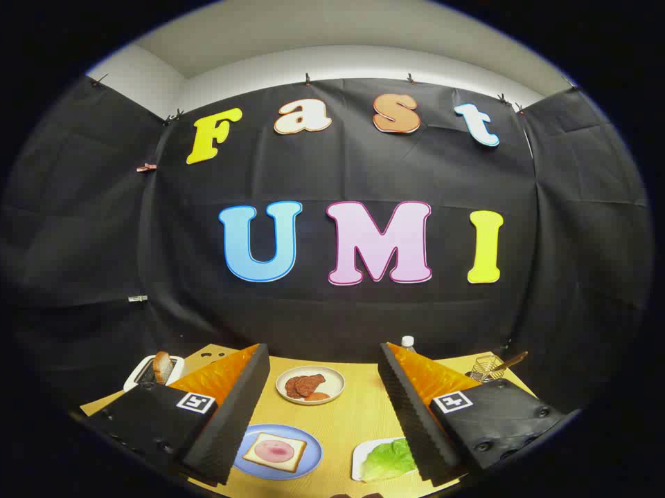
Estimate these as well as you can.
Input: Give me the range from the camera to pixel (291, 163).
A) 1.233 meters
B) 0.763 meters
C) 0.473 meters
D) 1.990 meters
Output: B
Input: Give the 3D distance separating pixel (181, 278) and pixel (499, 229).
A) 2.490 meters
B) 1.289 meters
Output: B
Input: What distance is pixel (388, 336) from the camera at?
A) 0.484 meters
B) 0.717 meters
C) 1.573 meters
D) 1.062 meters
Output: B
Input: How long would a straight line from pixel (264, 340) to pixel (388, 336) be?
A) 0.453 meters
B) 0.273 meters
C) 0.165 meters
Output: A
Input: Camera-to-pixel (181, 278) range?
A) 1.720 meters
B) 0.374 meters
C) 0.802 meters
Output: C
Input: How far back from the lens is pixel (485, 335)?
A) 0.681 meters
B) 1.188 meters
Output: A
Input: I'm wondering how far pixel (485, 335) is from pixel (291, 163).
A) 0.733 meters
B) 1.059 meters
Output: B
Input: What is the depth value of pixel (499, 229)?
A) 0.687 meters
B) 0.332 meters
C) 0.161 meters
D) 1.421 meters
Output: A
